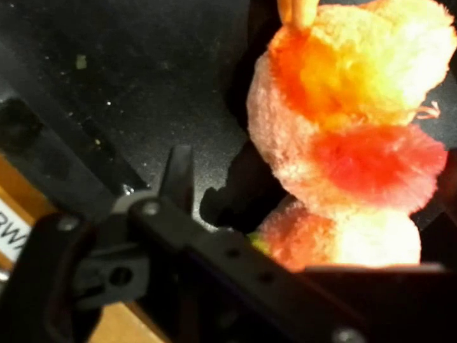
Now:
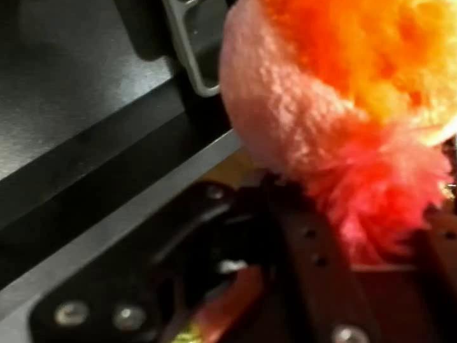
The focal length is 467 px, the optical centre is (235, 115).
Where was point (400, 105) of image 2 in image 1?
moved
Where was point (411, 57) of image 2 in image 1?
moved
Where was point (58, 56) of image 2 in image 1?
hidden
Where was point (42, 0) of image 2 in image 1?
hidden
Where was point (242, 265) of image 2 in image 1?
moved
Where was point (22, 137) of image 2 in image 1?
hidden
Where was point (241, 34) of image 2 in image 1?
moved
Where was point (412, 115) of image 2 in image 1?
moved
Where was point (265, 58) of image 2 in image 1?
moved
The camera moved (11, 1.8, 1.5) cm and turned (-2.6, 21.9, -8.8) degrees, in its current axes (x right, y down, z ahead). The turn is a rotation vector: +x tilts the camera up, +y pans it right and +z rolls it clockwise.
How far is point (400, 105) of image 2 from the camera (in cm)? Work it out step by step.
Same point in image 1: it moved, so can't triangulate
Estimated depth ~ 10.8 cm
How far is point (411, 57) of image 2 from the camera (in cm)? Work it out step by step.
Same point in image 1: it moved, so can't triangulate
Estimated depth ~ 10.6 cm
